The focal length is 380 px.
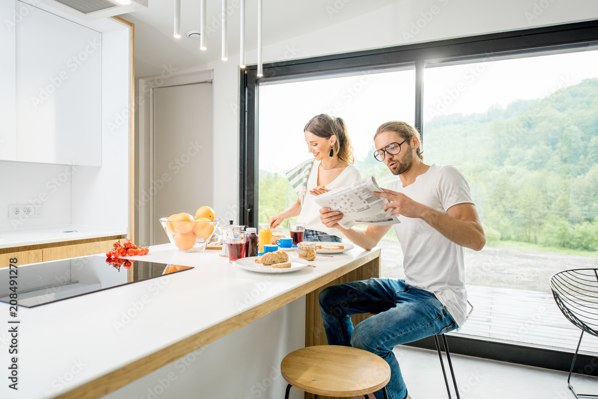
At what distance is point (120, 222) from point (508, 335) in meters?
2.92

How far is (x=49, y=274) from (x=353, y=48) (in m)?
2.69

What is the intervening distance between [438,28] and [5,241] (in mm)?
3126

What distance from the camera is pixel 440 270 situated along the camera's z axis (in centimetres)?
168

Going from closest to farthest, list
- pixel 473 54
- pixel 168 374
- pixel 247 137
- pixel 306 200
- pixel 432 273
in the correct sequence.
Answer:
pixel 168 374 → pixel 432 273 → pixel 306 200 → pixel 473 54 → pixel 247 137

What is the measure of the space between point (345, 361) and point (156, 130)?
368 cm

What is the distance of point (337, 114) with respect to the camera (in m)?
3.29

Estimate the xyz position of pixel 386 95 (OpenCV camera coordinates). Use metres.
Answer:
(0.70, -0.84, 3.10)

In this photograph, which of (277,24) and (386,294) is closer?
(386,294)

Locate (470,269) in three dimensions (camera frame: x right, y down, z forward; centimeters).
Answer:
(126, 51, 282)

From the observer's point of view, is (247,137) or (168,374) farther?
(247,137)

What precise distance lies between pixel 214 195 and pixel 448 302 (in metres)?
2.57

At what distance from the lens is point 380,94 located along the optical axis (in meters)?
3.12

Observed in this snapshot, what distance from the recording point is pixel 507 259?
2729 millimetres

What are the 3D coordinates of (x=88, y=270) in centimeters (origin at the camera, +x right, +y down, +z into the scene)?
(-67, 23, 123)

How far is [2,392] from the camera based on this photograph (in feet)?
1.62

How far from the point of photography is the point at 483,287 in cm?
279

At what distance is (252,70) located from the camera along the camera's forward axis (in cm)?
356

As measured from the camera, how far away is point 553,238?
102 inches

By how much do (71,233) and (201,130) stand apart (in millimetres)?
1800

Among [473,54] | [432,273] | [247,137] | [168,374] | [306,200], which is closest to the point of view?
[168,374]

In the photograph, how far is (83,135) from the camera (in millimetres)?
2854
